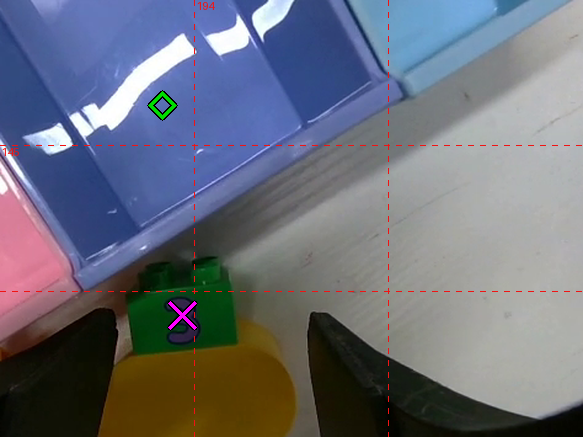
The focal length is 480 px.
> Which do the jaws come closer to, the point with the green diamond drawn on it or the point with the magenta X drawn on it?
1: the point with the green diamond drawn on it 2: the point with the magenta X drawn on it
2
